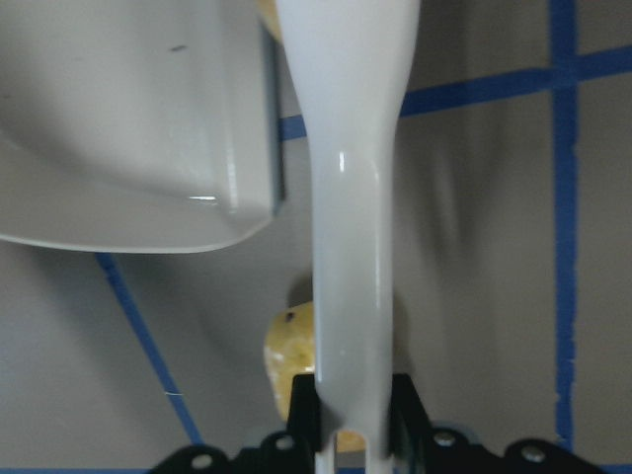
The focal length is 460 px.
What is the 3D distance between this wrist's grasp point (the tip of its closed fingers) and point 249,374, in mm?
138

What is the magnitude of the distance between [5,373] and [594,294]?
376 mm

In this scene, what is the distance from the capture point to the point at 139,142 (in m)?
0.216

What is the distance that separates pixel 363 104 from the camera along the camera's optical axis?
119 millimetres

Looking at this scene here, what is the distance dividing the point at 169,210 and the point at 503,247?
0.540 feet

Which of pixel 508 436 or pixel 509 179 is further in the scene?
pixel 508 436

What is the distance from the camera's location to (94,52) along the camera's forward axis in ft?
0.655

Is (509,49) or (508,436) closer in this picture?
(509,49)

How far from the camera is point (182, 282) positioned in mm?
256

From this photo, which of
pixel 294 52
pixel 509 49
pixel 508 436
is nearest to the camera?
pixel 294 52

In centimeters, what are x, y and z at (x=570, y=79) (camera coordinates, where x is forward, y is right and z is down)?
(17.9, 9.8, -6.1)

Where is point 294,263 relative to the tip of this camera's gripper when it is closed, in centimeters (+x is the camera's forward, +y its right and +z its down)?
(7.9, -2.5, -4.5)

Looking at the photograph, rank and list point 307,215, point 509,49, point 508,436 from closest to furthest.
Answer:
point 509,49, point 307,215, point 508,436

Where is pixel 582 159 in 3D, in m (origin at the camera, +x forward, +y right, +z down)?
(0.193, 0.110, -0.032)

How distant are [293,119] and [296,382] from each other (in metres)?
0.113

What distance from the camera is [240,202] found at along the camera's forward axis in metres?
0.223

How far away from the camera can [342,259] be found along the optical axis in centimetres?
12.7

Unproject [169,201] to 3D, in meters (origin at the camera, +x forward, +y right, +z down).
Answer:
(0.229, -0.077, -0.016)

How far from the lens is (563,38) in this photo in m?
0.173

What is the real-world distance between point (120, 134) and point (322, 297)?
0.471ft

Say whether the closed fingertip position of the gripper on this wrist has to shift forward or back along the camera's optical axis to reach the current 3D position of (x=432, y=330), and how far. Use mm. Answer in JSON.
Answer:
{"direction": "forward", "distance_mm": 88}

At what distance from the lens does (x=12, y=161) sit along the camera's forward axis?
0.744ft

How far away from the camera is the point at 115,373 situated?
0.989 ft

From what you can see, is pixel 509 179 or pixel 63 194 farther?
pixel 63 194

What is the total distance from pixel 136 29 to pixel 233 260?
0.384ft

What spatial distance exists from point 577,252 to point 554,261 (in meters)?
0.011

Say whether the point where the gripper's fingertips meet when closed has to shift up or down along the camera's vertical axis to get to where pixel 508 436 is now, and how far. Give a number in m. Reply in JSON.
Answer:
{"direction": "down", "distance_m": 0.063}
